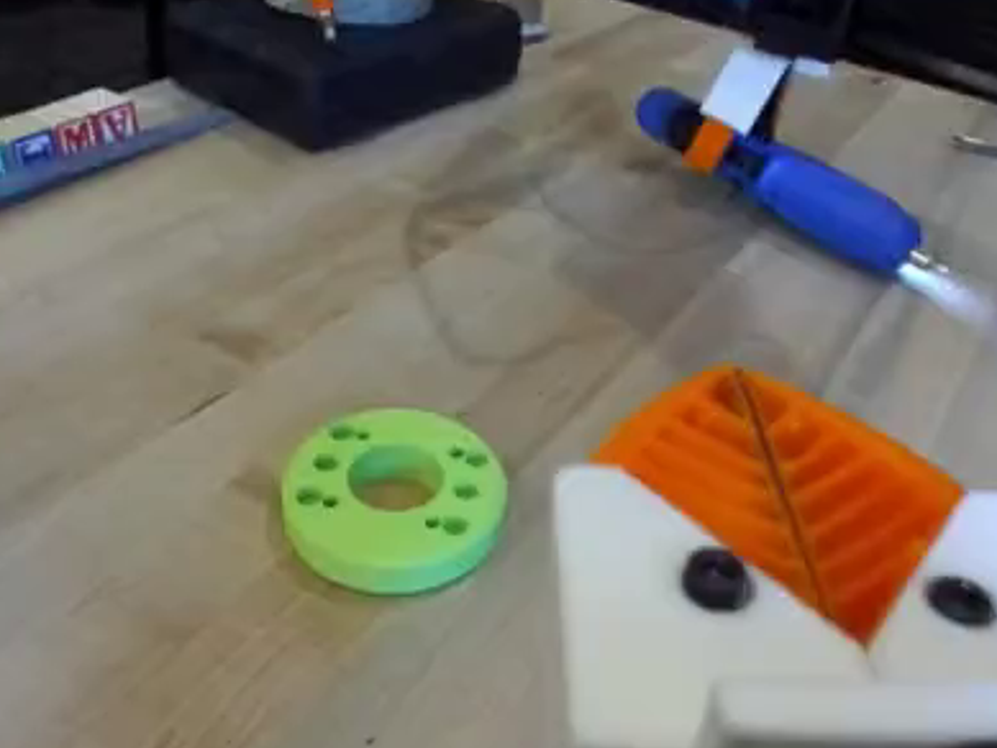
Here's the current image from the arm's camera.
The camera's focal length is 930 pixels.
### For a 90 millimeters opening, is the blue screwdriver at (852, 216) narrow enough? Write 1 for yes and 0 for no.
1

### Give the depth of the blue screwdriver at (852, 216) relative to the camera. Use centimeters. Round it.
~56 centimeters

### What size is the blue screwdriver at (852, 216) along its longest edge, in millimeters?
~218 millimeters

